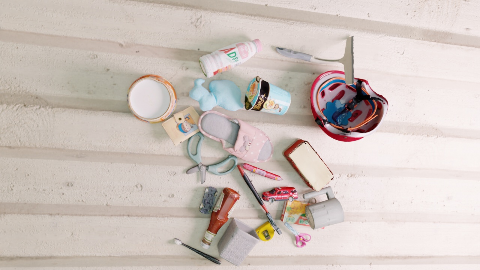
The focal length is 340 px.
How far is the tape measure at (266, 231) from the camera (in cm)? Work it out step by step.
Edge pixels: (258, 237), (272, 227)
True size ≈ 5.8 cm
Apparent size = √((272 - 258)² + (237 - 227)²) = 17 px
Distance = focal length × true size / apparent size = 340 × 5.8 / 17 = 116.0 cm
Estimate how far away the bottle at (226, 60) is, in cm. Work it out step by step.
Edge pixels: (201, 68), (261, 44)
True size ≈ 20.0 cm
Apparent size = √((261 - 201)² + (68 - 44)²) = 65 px
Distance = focal length × true size / apparent size = 340 × 20.0 / 65 = 104.6 cm
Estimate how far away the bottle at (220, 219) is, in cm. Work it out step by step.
Edge pixels: (233, 189), (203, 247)
True size ≈ 21.2 cm
Apparent size = √((233 - 203)² + (247 - 189)²) = 65 px
Distance = focal length × true size / apparent size = 340 × 21.2 / 65 = 110.9 cm
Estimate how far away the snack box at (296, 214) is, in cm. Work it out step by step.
Edge pixels: (280, 218), (307, 218)
True size ≈ 9.1 cm
Apparent size = 307 - 280 = 27 px
Distance = focal length × true size / apparent size = 340 × 9.1 / 27 = 114.6 cm
